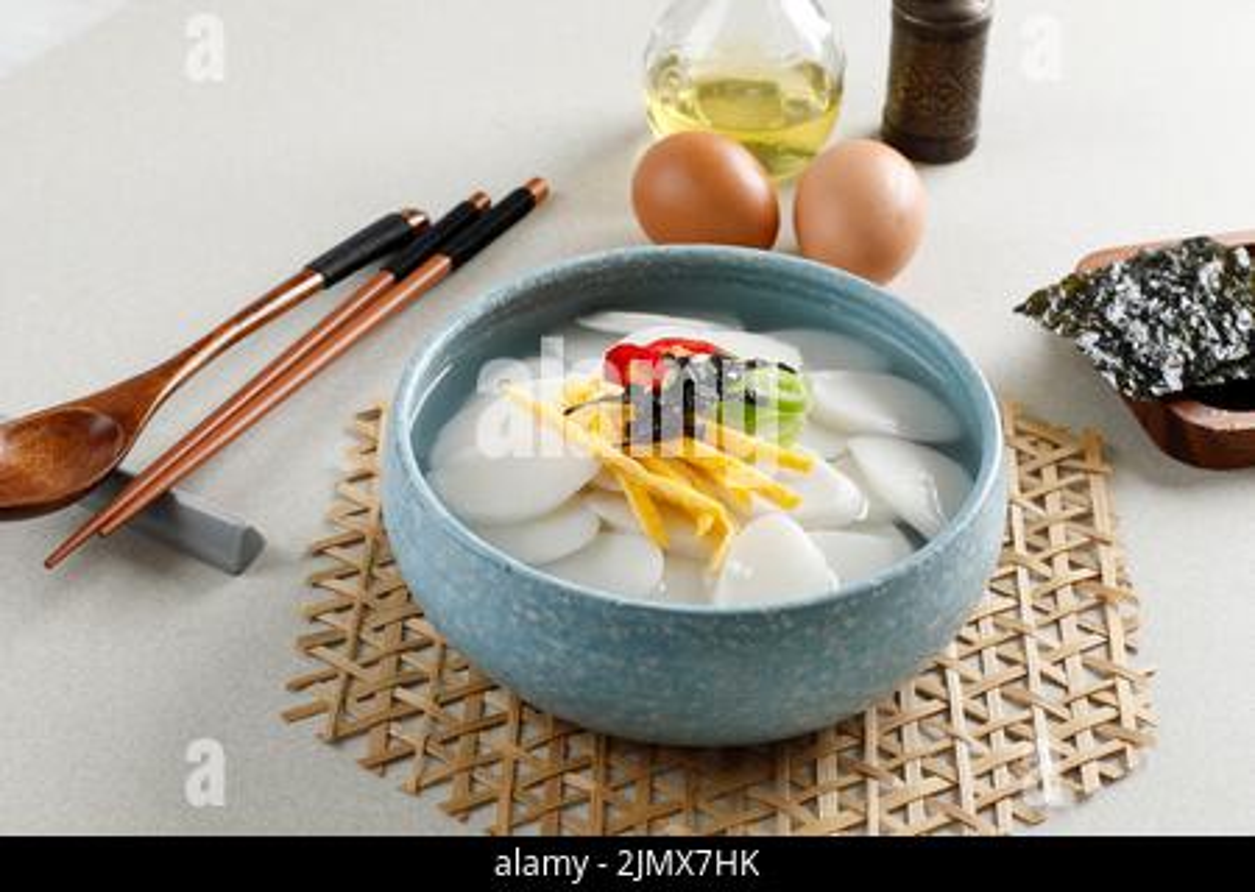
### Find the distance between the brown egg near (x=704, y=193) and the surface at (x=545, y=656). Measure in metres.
Best guess: 0.260 m.

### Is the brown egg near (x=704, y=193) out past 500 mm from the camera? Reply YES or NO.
YES.

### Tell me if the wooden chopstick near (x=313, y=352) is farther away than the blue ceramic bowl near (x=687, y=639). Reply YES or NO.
YES.

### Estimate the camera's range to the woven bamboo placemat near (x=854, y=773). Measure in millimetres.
Looks like 799 mm.

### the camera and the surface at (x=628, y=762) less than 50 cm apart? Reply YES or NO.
NO.

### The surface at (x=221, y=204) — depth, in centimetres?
Somewhere near 104.1 cm.

